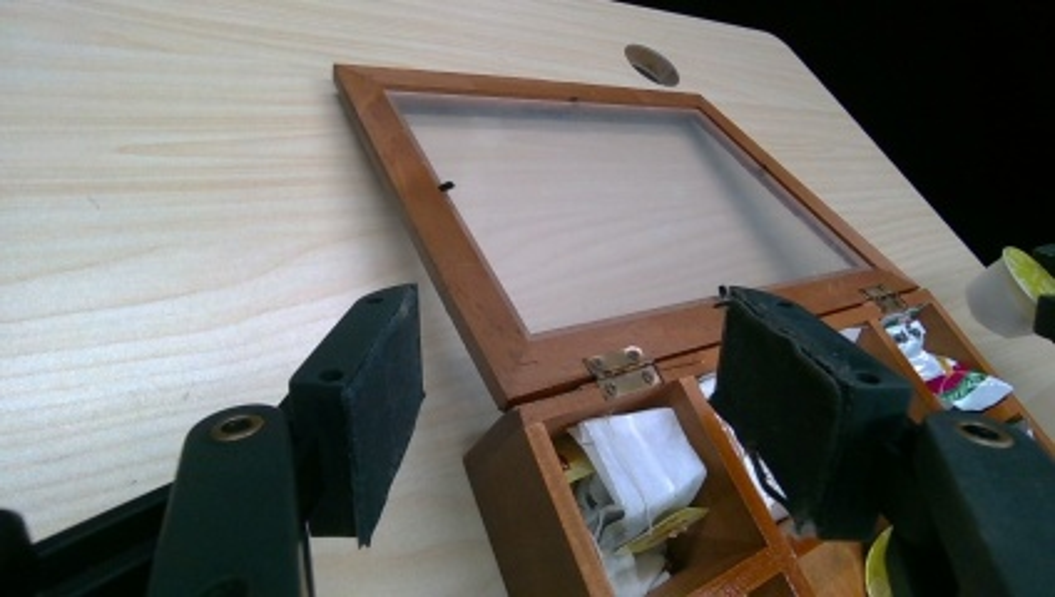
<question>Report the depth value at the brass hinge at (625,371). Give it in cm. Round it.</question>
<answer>about 18 centimetres</answer>
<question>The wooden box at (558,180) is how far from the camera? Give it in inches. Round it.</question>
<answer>about 12 inches</answer>
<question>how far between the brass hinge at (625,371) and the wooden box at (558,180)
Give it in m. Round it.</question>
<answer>about 0.15 metres</answer>
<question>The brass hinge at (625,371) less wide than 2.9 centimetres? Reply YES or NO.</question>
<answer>YES</answer>
